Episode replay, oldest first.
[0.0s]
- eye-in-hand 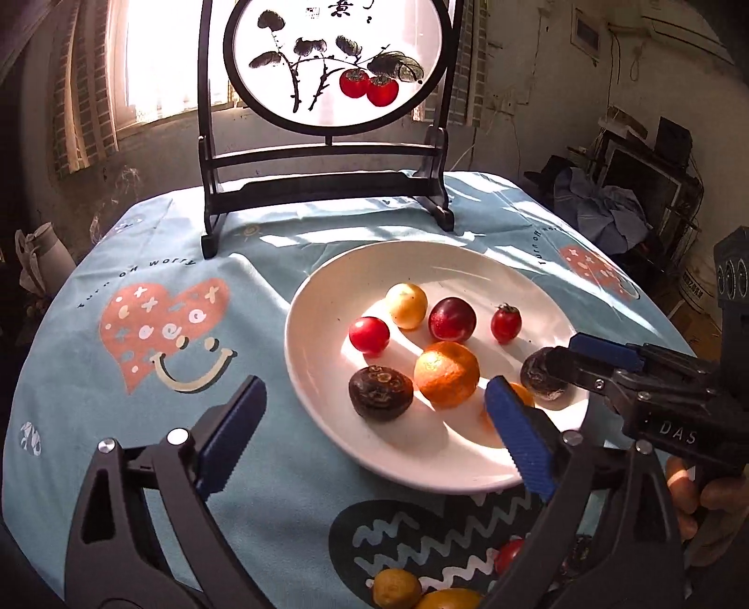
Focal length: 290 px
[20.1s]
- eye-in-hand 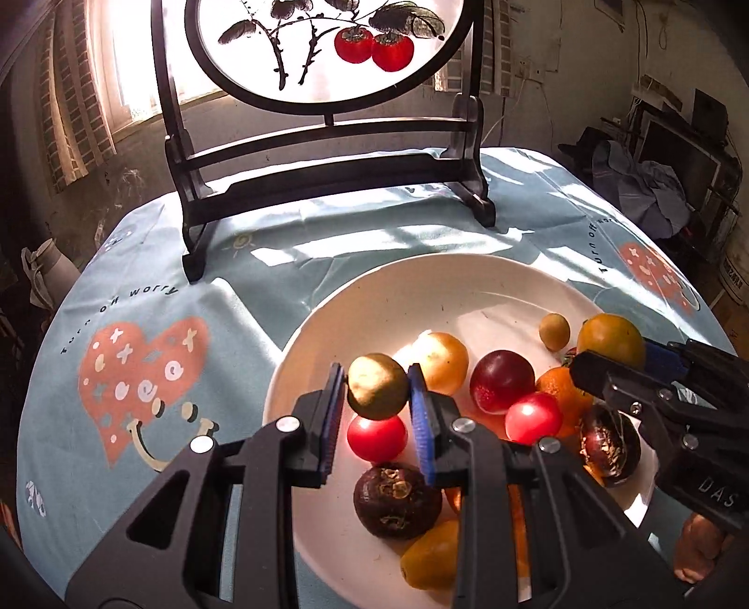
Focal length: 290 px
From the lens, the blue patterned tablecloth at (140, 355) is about 183mm away.
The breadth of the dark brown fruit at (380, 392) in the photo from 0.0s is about 41mm.
